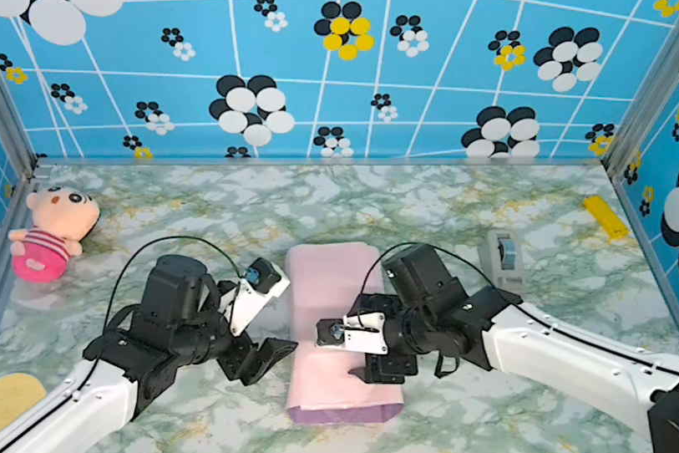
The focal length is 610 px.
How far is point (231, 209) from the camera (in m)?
1.16
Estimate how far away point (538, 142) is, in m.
1.23
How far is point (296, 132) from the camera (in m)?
1.23
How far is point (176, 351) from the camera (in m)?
0.65
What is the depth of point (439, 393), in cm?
92.7
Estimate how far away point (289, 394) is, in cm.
86.7
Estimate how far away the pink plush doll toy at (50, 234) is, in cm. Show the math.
Real span ≈ 17.6 cm
Endpoints: (26, 281), (73, 187)
Span in pixels = √((73 - 26)² + (281 - 187)²) = 105 px
Distance = focal length · real span / span in pixels = 610 · 17.6 / 105 = 102.2 cm
